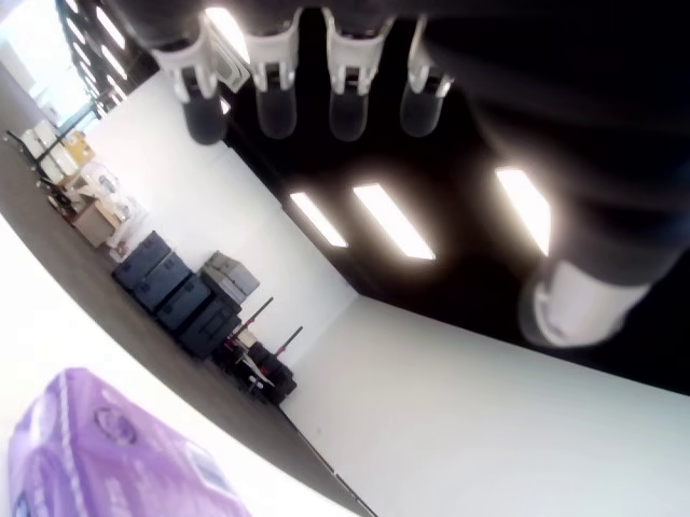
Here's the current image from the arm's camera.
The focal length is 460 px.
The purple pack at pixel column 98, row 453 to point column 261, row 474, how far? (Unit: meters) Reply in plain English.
From the purple pack at pixel column 98, row 453 to point column 261, row 474 it is 0.438 m.

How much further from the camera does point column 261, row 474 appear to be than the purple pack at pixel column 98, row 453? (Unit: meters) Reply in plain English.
Depth-wise, point column 261, row 474 exceeds the purple pack at pixel column 98, row 453 by 0.388 m.

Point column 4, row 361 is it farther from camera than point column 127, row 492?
Yes.

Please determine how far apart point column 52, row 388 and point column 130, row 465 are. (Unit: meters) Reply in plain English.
Going straight from point column 52, row 388 to point column 130, row 465 covers 0.054 m.

